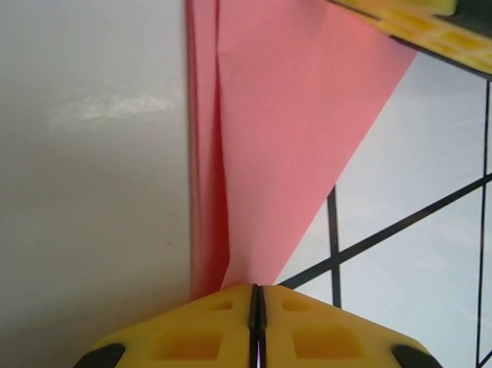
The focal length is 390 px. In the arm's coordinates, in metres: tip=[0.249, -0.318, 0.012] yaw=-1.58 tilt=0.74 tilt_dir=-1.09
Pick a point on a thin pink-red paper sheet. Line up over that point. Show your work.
Thin pink-red paper sheet: at (295, 78)
Where the gripper would land: (246, 295)
Offset right in the picture ≈ 0.016 m
Offset up in the picture ≈ 0.054 m
Picture right, in the arm's axes = (cos(yaw), sin(yaw)) = (cos(-1.58), sin(-1.58)) = (-0.009, -1.000)
Picture up, in the arm's axes = (-sin(yaw), cos(yaw)) = (1.000, -0.009)
Move = offset right · picture right + offset up · picture up = 0.016 · (-0.009, -1.000) + 0.054 · (1.000, -0.009) = (0.054, -0.016) m
Target = tip + move = (0.249, -0.318) + (0.054, -0.016) = (0.303, -0.334) m
Length of the move = √(0.054² + (-0.016)²) = 0.056 m
Lined up before moving (within 0.02 m)? 0.056 ≥ 0.02, so no
